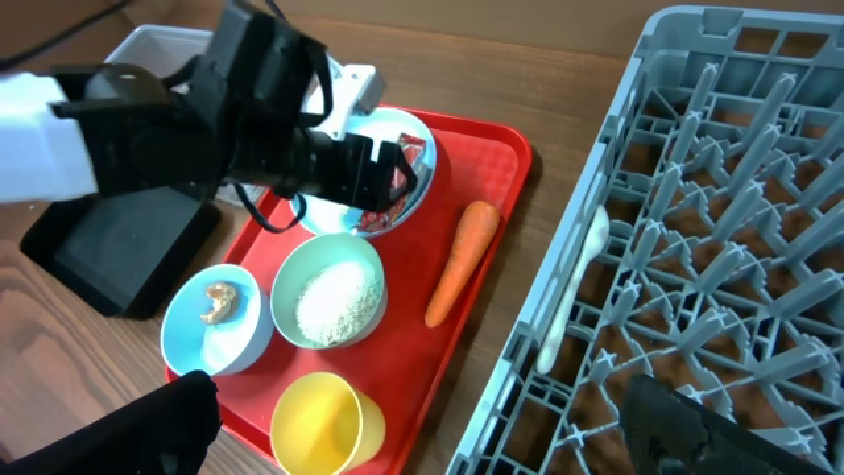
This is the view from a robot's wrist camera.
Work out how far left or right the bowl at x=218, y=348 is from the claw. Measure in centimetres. To line the gripper up with the bowl at x=218, y=348, it needs to move 21.7 cm left.
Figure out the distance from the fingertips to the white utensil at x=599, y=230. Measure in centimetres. Measured at the fingertips, my distance to the white utensil at x=599, y=230 is 31.9 cm.
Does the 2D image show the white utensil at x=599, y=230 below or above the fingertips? In the 2D image, the white utensil at x=599, y=230 is above the fingertips.
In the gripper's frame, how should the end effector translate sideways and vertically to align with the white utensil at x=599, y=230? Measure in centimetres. The sideways and vertical offset from the gripper's axis to the white utensil at x=599, y=230 is 15.5 cm right and 7.7 cm down.
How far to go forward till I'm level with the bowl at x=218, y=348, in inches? The forward offset of the bowl at x=218, y=348 from the gripper's fingertips along the tool axis is 11.6 in.
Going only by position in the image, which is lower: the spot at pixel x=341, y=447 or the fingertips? The spot at pixel x=341, y=447 is lower in the image.
